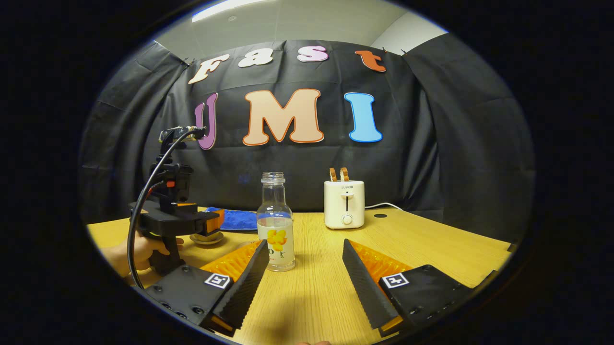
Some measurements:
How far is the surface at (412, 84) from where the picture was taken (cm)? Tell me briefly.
The surface at (412, 84) sits about 63.3cm away.
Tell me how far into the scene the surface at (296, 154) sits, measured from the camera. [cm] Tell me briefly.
Around 67.5cm.
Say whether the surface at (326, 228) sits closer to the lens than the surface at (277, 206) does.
No
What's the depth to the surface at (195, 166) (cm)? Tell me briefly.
Approximately 63.3cm.
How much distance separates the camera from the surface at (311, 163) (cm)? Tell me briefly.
The surface at (311, 163) sits about 67.7cm away.
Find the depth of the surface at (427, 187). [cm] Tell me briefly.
63.0cm.
